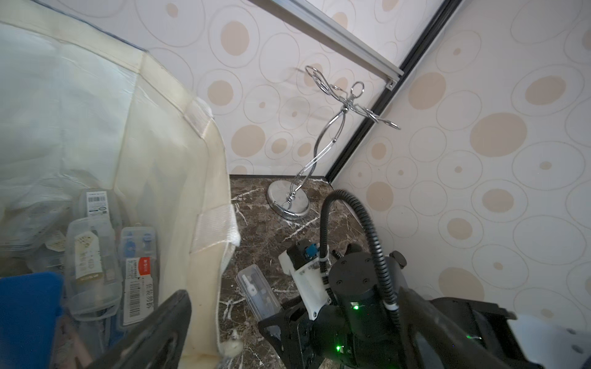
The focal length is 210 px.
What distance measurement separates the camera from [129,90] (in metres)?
0.268

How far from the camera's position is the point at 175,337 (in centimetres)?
8.4

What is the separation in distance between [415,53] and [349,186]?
478 millimetres

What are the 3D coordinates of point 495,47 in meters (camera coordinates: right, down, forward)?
(0.518, -0.329, 0.528)

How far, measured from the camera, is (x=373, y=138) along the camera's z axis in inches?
30.98

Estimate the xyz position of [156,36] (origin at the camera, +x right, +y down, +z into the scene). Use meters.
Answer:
(-0.239, -0.242, 0.360)

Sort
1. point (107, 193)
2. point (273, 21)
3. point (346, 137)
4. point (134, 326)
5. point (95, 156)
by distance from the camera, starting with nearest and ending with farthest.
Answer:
point (134, 326) → point (95, 156) → point (107, 193) → point (273, 21) → point (346, 137)

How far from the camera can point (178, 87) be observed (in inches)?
9.58

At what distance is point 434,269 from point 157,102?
791 millimetres

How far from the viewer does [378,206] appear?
2.534ft

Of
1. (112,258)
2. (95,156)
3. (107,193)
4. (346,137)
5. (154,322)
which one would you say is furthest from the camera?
(346,137)

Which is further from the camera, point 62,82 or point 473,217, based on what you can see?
point 473,217

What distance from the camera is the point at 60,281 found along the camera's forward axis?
0.696ft

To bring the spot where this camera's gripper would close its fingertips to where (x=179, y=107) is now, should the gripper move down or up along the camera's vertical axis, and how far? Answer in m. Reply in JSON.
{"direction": "up", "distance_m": 0.135}

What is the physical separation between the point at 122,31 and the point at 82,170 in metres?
0.220

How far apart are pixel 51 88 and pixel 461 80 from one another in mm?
849

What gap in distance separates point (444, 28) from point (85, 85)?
84.9 cm

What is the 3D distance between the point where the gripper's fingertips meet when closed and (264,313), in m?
0.296

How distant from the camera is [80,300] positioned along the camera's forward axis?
0.749 ft

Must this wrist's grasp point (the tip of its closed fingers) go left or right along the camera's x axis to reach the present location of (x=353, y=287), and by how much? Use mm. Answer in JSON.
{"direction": "right", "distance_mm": 58}

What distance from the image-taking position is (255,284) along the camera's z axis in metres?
0.376

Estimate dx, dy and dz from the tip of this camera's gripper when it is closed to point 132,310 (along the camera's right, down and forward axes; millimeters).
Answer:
(-190, 90, 149)

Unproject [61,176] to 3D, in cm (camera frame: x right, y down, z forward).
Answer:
(-36.0, -1.1, 32.1)

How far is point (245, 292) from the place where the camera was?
0.367m

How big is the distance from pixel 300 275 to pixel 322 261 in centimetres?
3.9

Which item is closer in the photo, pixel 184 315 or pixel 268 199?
pixel 184 315
